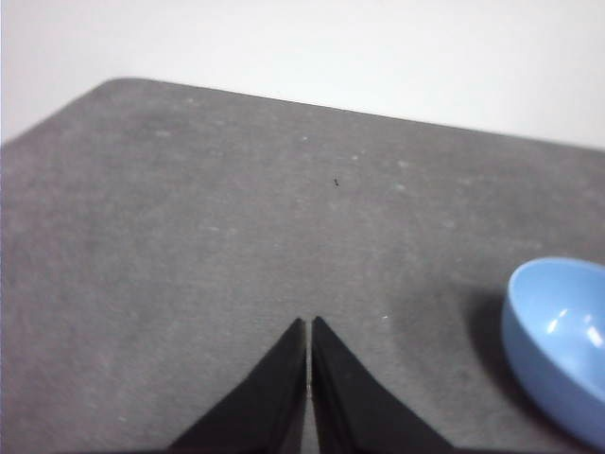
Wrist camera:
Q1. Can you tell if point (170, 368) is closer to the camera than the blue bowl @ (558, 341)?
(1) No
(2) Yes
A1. (2) Yes

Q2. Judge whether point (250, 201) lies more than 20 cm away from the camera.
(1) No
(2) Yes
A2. (2) Yes

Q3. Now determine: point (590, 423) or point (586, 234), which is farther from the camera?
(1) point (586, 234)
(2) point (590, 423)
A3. (1) point (586, 234)

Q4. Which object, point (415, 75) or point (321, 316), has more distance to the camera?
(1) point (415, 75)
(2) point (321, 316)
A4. (1) point (415, 75)

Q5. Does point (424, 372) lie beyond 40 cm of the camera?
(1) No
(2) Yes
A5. (1) No

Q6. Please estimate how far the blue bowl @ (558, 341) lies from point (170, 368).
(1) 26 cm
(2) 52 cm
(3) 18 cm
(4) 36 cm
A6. (1) 26 cm

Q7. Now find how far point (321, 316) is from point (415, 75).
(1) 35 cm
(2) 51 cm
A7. (2) 51 cm

